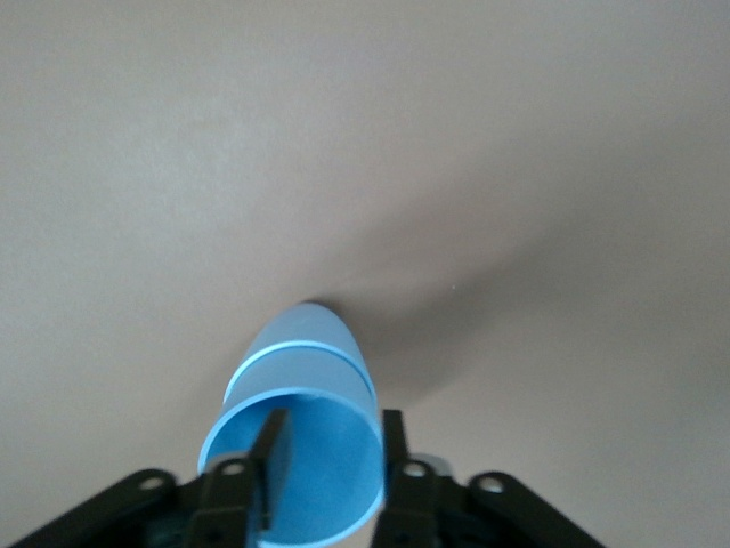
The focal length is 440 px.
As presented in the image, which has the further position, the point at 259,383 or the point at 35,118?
the point at 35,118

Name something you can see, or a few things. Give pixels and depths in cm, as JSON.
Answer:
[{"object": "brighter blue cup", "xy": [302, 438], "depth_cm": 23.3}]

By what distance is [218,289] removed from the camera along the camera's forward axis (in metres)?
0.320

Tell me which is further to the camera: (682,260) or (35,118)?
(682,260)

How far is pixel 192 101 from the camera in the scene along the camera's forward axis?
0.292 m

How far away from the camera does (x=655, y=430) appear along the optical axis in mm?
363

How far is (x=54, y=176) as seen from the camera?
29.9 cm

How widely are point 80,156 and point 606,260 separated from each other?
1.251ft

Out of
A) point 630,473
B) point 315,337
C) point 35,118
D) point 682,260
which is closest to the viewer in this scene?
point 315,337

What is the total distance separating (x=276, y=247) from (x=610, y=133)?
0.819 ft

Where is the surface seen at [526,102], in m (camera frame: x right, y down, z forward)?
(0.109, -0.119, 0.301)

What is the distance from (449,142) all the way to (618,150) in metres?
0.122

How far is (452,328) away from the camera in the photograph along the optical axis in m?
0.335

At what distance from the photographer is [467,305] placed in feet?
1.087

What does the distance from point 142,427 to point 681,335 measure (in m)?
0.429

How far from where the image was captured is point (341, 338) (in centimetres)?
25.1

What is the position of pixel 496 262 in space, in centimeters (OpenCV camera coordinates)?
(9.5, -1.0, 32.5)

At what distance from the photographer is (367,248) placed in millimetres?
318
